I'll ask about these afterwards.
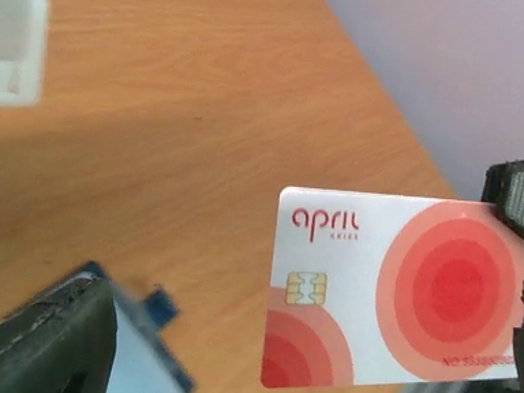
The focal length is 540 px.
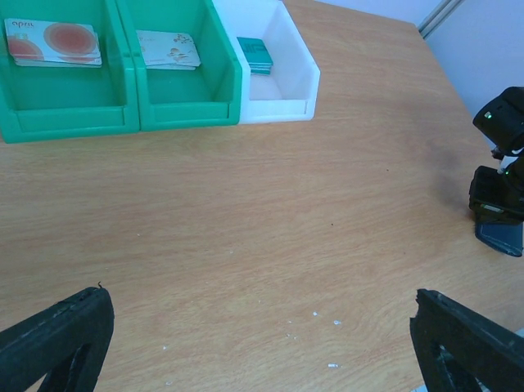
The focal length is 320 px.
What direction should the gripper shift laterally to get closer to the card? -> left
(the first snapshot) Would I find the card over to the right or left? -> right
